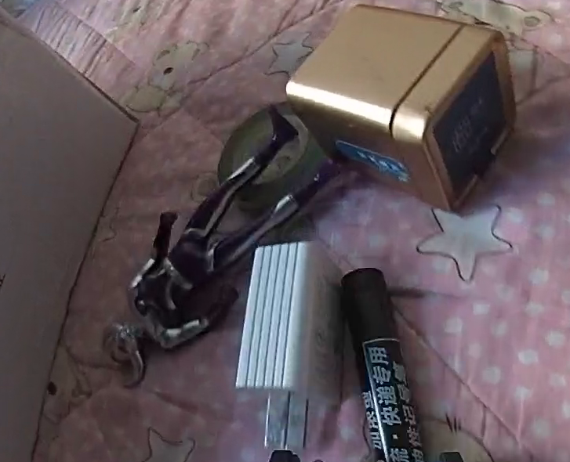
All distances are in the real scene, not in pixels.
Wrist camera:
**Distance of the spot at pixel (x=383, y=120) relative to the spot at pixel (x=339, y=240)? Use a full sentence.**
From the spot at pixel (x=339, y=240) to the spot at pixel (x=383, y=120) it is 0.052 metres.

**How far would I have to move to get from the spot at pixel (x=262, y=207) to the spot at pixel (x=401, y=335) in a straight line? Use a full sentence.**
The spot at pixel (x=262, y=207) and the spot at pixel (x=401, y=335) are 0.070 metres apart.

**Estimate depth: the spot at pixel (x=515, y=89). Use a full sentence.**
Looking through the camera, the spot at pixel (x=515, y=89) is about 0.159 metres away.

**Please compute the straight-line distance between the spot at pixel (x=363, y=170) and the spot at pixel (x=515, y=89). Use a full sentence.**
The distance of the spot at pixel (x=363, y=170) from the spot at pixel (x=515, y=89) is about 0.065 metres.

**Estimate how far from the lens the spot at pixel (x=401, y=335) is. Use a full sentence.**
The spot at pixel (x=401, y=335) has a depth from the camera of 0.138 metres.

**Checking: how far is the spot at pixel (x=117, y=0) from my camera right now? Use a full sentence.**
In camera coordinates, the spot at pixel (x=117, y=0) has a depth of 0.390 metres.

**Say the depth of the spot at pixel (x=262, y=207). Use a full sentence.**
The spot at pixel (x=262, y=207) lies at roughly 0.176 metres from the camera.

